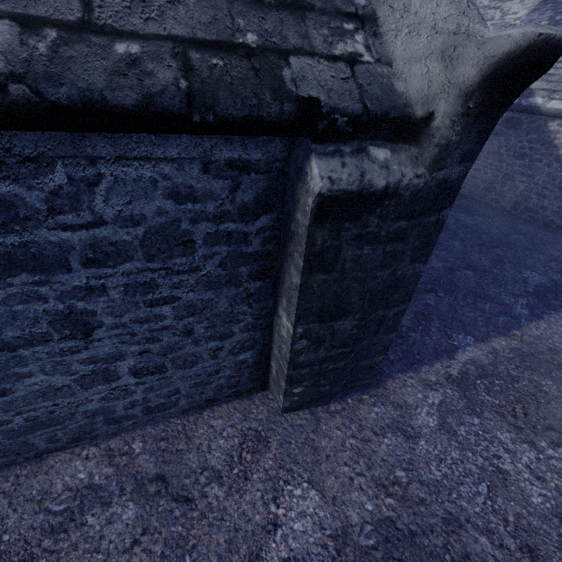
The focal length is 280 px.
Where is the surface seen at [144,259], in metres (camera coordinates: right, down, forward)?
(-0.91, -0.14, 1.87)

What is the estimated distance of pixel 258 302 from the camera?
2.46 meters

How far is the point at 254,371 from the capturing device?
9.90 ft

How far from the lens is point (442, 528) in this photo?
2398mm

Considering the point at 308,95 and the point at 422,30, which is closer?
the point at 308,95

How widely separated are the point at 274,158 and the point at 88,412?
8.67 ft

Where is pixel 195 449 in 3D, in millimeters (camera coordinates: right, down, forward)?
(-837, 1643, 2746)

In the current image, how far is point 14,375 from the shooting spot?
2.01m

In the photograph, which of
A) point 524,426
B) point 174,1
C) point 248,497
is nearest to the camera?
point 174,1

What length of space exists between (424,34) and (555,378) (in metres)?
4.52

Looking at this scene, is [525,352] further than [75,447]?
Yes

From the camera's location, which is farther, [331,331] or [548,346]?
[548,346]

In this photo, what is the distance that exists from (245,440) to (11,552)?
1847mm

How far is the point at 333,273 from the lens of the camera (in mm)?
2080

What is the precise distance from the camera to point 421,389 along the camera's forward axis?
3500 millimetres

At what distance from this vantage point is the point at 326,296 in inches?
86.7

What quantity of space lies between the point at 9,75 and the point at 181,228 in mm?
964

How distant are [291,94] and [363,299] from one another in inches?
61.5

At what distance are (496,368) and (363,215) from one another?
3.55 metres

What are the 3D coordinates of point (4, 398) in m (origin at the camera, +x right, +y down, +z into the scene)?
(-2.05, 0.87, 2.09)

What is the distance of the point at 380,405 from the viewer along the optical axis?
3.28 metres

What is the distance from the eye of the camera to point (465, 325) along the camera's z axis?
4539 mm

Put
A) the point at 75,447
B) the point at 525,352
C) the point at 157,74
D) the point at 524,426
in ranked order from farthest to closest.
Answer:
the point at 525,352
the point at 524,426
the point at 75,447
the point at 157,74
